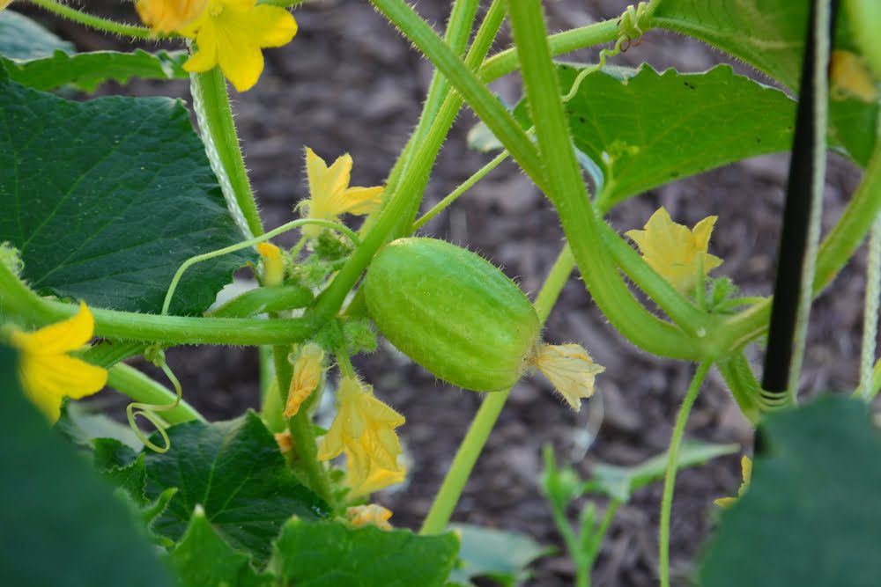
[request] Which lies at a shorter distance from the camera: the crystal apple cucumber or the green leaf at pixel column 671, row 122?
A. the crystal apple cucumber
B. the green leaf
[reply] A.
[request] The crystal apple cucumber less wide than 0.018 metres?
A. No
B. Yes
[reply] A.
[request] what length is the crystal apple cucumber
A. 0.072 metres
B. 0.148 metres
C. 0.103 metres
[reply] A.
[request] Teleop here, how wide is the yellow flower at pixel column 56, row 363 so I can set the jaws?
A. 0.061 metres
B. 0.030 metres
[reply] B.
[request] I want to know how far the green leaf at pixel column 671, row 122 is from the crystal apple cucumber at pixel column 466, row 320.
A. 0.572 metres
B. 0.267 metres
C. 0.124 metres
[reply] C.
